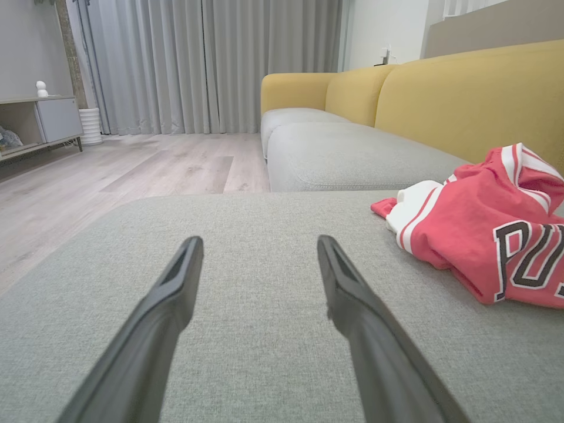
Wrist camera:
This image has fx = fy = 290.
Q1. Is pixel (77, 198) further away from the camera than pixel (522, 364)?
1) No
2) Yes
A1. 2)

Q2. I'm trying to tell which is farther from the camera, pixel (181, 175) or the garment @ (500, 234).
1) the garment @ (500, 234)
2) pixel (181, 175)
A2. 2)

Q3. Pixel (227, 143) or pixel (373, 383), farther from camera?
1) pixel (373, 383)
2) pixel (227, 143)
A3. 2)

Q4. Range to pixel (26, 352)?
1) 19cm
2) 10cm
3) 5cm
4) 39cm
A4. 1)

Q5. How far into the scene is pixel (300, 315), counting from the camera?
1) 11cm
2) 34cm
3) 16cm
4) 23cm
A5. 4)

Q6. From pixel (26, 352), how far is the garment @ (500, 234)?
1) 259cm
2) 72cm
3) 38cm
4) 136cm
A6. 3)

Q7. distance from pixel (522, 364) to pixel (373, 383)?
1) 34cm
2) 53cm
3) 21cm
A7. 3)

